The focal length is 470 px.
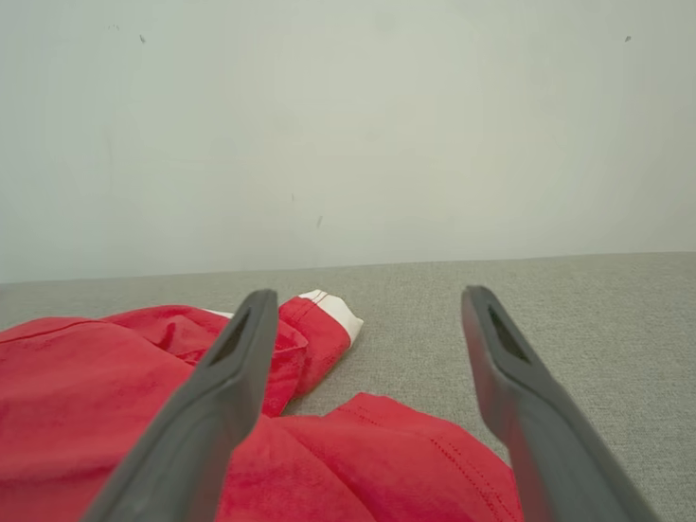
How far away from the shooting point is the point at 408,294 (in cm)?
40.4

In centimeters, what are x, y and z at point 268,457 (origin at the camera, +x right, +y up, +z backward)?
(-3.5, -8.8, -20.6)

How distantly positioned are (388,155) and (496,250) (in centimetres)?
19.3

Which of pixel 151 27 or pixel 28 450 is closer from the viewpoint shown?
pixel 28 450

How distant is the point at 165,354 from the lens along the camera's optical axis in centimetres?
24.7

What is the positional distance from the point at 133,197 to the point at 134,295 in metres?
0.255

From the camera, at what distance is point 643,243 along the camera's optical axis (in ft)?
1.893

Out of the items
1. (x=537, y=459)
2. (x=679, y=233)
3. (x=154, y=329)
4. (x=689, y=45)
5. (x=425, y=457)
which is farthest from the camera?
(x=679, y=233)

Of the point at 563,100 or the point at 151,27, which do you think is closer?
the point at 563,100

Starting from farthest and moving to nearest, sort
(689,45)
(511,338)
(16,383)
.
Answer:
(689,45) > (16,383) > (511,338)

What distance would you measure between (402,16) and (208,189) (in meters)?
0.332

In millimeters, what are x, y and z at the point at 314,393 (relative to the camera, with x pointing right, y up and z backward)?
(-21, -84, -292)

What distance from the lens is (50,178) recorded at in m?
0.687

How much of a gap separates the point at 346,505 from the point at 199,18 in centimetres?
57.6

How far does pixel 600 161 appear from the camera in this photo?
553 millimetres

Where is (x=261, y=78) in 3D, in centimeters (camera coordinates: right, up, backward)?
(-10.3, 22.3, -58.9)

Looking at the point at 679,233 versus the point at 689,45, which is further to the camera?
the point at 679,233

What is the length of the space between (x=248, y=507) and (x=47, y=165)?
0.656 meters

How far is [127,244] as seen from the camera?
0.707 meters

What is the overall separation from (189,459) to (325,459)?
0.496 ft

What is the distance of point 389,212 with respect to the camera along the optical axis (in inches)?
24.54

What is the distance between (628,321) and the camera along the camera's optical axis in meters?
0.327

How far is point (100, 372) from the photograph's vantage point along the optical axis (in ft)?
0.808
